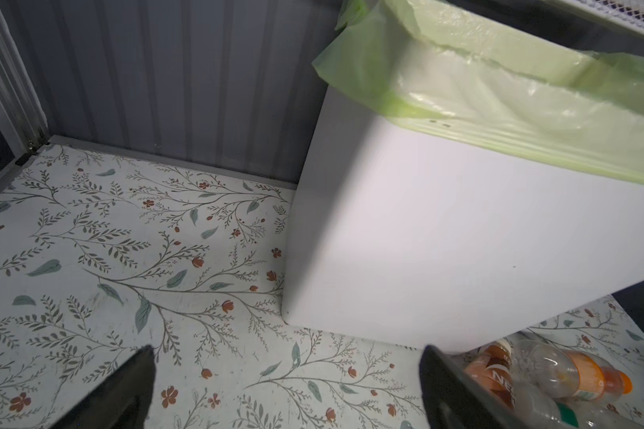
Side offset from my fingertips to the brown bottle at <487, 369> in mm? right 249
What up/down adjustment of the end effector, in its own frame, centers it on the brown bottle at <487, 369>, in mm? down 220
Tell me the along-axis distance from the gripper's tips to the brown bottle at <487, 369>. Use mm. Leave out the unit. 145
